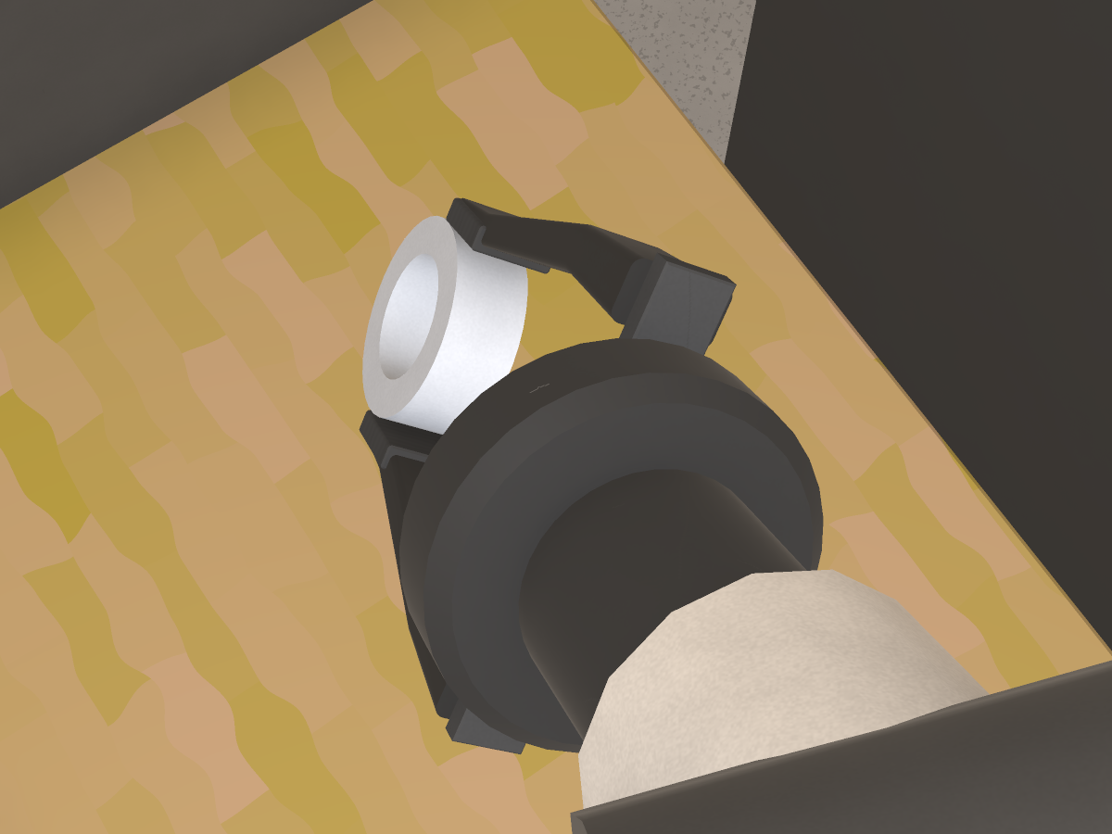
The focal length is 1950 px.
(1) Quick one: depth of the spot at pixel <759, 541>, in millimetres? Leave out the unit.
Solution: 335
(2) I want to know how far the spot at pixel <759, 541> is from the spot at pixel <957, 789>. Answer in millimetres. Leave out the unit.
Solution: 99
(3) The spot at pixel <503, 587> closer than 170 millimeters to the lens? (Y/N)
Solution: N
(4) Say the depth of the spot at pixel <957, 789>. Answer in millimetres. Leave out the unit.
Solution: 240
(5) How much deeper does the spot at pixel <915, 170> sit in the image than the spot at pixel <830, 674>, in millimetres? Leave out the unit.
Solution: 735
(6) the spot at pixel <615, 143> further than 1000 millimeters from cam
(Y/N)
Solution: N
